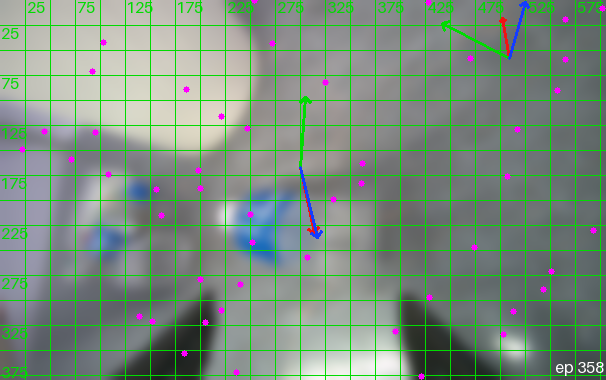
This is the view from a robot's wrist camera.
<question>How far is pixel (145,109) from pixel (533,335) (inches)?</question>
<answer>14.7 inches.</answer>
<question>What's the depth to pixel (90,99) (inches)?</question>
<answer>7.9 inches.</answer>
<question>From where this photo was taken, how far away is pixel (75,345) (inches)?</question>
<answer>15.8 inches.</answer>
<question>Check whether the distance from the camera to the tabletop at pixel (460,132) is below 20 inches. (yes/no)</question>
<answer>Yes.</answer>
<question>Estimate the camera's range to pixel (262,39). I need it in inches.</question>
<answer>13.2 inches.</answer>
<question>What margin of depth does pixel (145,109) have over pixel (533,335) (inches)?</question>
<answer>3.6 inches.</answer>
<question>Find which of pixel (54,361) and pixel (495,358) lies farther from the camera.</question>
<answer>Pixel (54,361).</answer>
